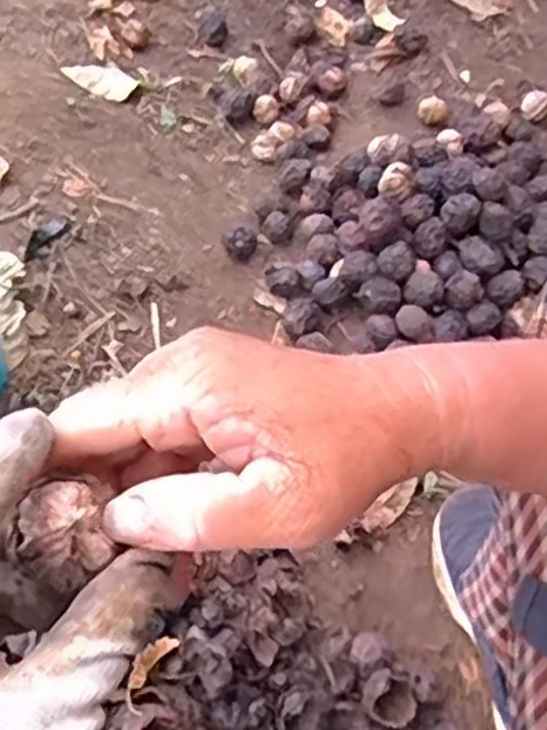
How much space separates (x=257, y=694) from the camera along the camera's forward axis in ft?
2.111

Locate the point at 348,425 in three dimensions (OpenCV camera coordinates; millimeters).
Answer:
(23, 19, 250)

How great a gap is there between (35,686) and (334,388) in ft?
0.401

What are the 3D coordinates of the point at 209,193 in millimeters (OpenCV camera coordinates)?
(-79, -213, 1010)

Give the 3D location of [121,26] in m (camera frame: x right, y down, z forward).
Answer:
(-0.214, -0.476, 1.152)

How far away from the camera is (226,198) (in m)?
1.002

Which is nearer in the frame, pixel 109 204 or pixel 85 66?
pixel 109 204

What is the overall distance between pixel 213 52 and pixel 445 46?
33.5 cm

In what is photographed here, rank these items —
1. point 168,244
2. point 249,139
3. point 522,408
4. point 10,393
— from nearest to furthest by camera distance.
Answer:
point 522,408 < point 10,393 < point 168,244 < point 249,139

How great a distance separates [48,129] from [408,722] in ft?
2.674

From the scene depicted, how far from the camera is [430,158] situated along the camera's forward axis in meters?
0.997

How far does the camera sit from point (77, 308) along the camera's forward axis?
2.931 feet

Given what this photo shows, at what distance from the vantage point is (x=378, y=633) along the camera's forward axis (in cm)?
71.4

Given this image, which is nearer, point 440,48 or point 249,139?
point 249,139

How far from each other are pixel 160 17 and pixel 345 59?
279 millimetres

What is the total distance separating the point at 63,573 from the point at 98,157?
862mm

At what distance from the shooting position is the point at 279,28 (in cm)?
117.7

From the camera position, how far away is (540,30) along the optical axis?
1225 mm

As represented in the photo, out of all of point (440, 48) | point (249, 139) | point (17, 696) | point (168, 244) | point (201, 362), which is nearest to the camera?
point (17, 696)

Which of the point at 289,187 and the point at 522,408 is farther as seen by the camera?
the point at 289,187

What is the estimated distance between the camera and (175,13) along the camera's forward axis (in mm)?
1195

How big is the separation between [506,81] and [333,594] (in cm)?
77.1

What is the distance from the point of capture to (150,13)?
1189mm
